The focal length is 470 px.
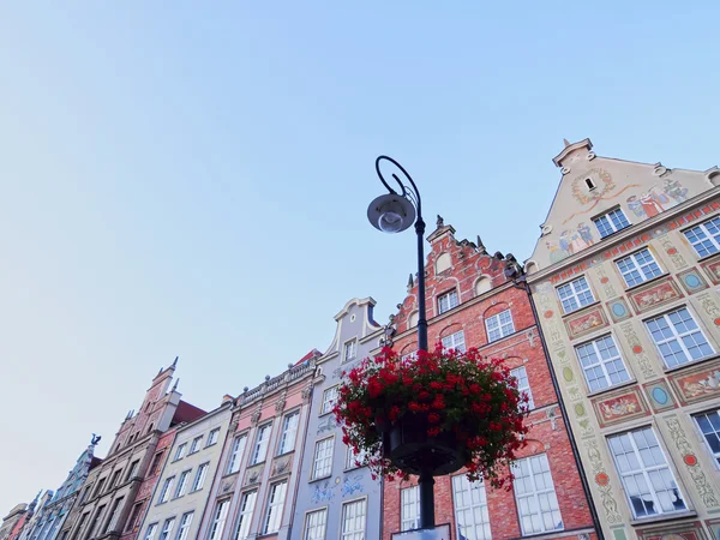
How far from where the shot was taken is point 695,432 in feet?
34.9

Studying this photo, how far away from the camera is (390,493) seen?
51.4ft

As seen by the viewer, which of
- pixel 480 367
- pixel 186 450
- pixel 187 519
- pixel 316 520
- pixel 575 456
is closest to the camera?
pixel 480 367

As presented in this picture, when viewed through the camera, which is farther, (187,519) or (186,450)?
(186,450)

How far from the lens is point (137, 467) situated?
30.4 m

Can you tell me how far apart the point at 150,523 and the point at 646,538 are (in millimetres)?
24532

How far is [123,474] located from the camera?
3144 centimetres

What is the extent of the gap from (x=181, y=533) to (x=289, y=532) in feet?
26.6

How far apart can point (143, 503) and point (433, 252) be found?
22728 mm

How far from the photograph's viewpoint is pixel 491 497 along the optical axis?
13.0 metres

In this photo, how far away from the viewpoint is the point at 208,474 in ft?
79.3

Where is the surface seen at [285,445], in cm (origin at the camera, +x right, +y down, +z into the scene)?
(-345, 809, 2159)

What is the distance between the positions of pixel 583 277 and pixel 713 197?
165 inches

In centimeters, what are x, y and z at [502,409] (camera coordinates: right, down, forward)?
(195, 192, 645)

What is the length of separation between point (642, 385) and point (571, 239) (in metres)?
6.14

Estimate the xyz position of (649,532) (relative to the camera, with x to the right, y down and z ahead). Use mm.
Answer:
(6177, 5589, 10008)

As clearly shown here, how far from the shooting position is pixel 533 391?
46.1 feet

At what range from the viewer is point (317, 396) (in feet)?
73.0

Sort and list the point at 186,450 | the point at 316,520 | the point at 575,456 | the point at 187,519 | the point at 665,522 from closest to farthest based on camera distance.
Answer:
the point at 665,522 < the point at 575,456 < the point at 316,520 < the point at 187,519 < the point at 186,450

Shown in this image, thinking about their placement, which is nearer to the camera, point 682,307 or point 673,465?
point 673,465

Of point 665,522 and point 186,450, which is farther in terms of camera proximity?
point 186,450

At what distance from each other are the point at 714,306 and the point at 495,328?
6451 millimetres

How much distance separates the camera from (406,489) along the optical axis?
1539cm
